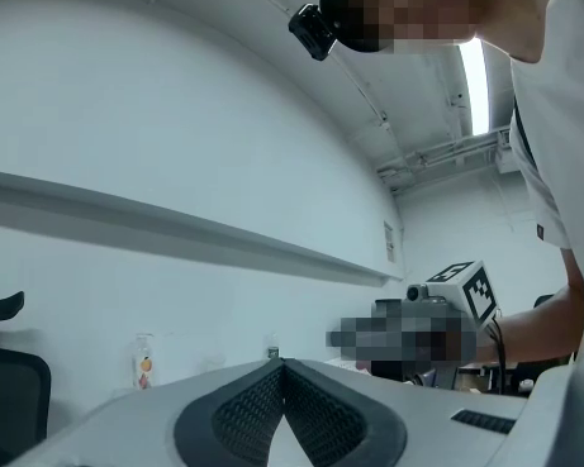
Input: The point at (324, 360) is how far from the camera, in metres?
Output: Roughly 1.310 m.
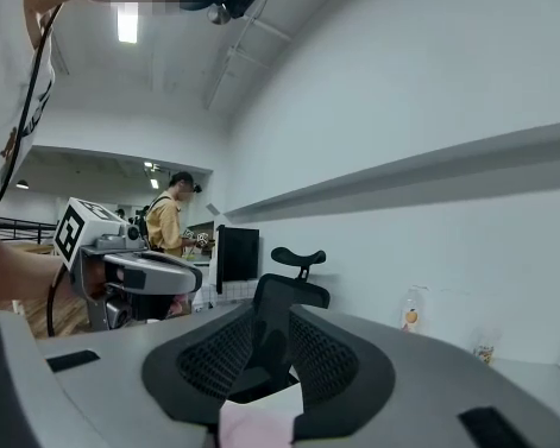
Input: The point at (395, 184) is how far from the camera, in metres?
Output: Roughly 0.747 m.
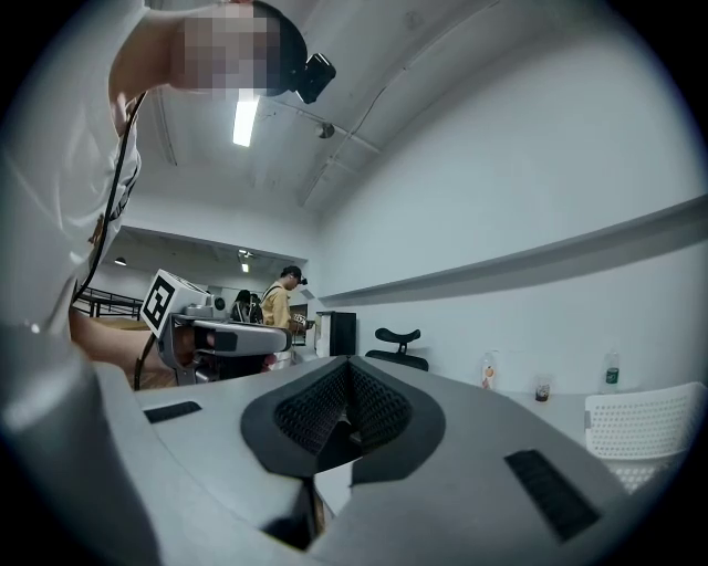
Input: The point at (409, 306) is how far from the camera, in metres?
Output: Roughly 1.317 m.
